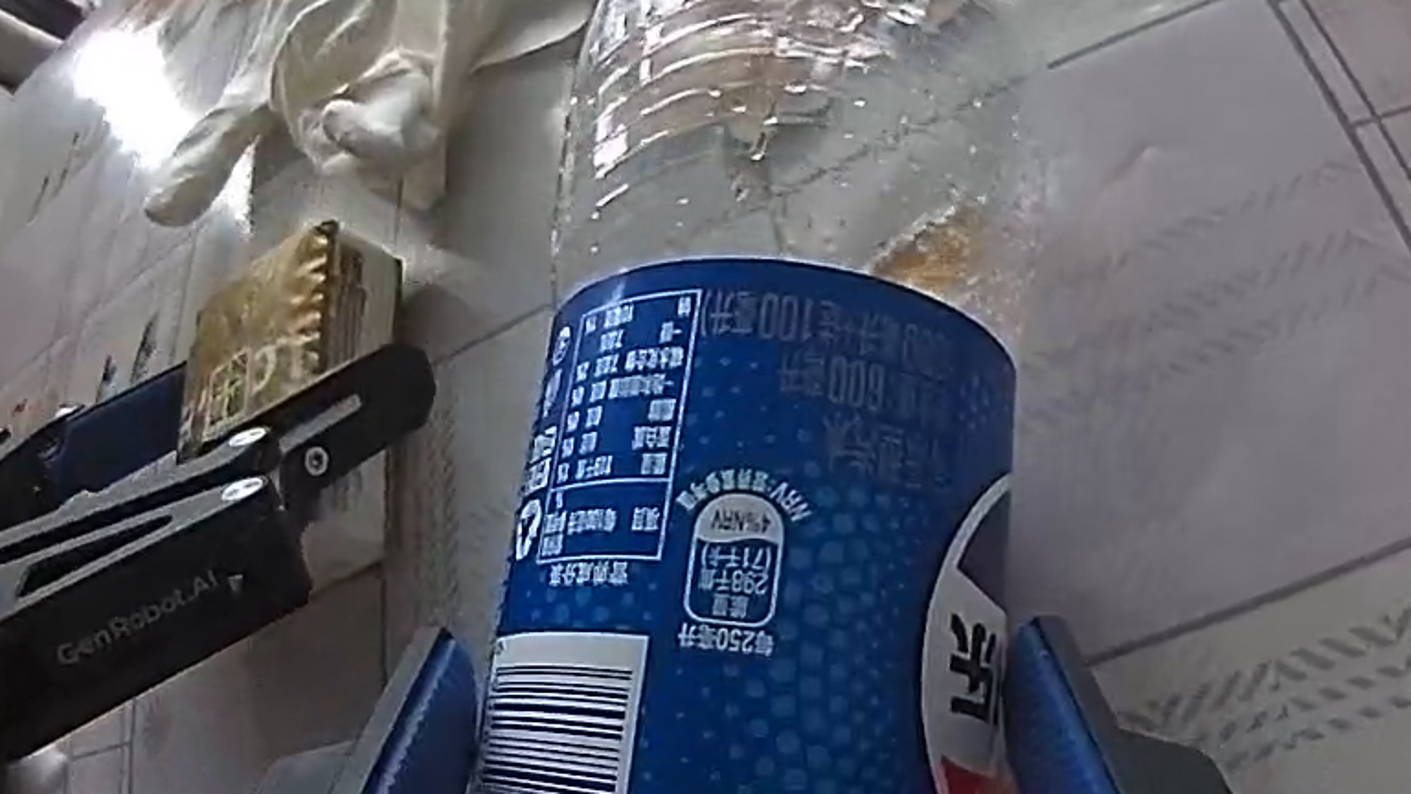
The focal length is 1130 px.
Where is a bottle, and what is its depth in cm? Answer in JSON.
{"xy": [796, 763], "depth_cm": 9.5}
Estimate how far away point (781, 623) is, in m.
0.099
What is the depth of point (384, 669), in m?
0.212
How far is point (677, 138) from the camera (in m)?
0.130
